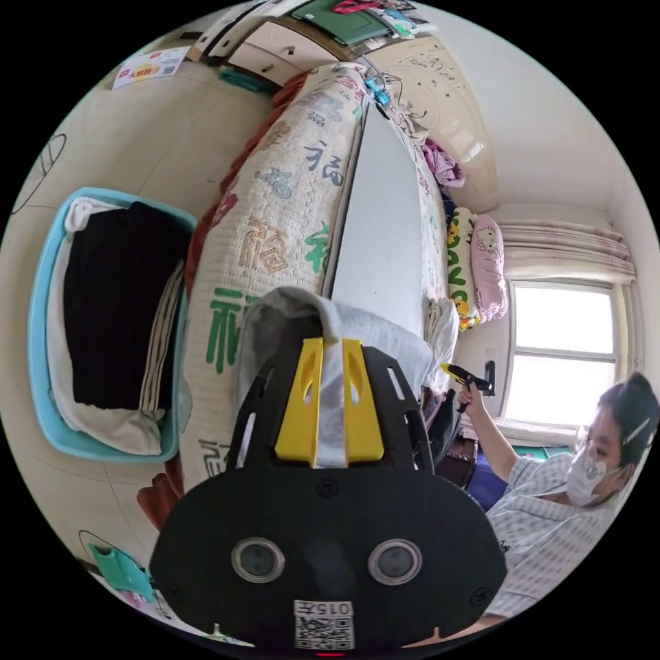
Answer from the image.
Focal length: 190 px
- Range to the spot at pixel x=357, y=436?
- 66 mm
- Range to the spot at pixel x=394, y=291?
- 428 mm
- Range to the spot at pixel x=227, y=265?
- 188 mm
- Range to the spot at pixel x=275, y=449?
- 62 mm
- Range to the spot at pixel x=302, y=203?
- 243 mm
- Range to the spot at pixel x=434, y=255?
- 771 mm
